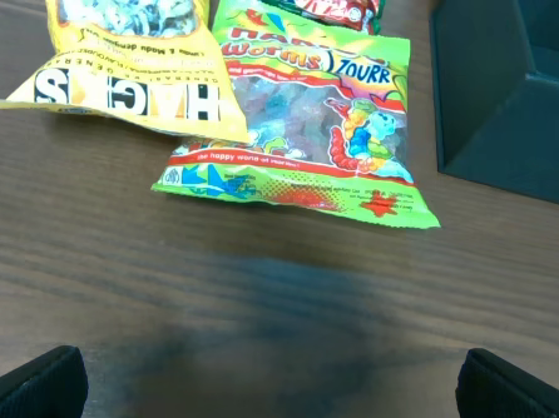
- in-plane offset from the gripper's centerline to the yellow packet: left 6.9 cm, up 5.2 cm
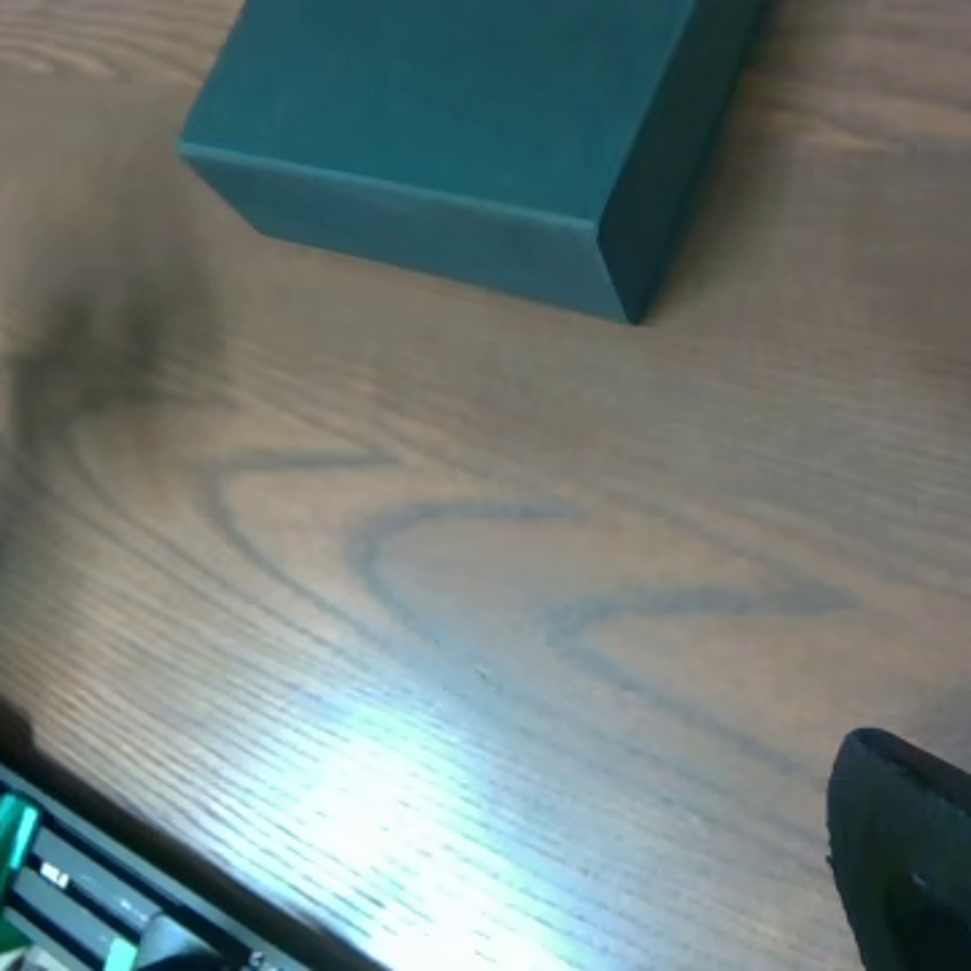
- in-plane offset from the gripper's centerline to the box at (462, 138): right 2.5 cm, up 5.2 cm
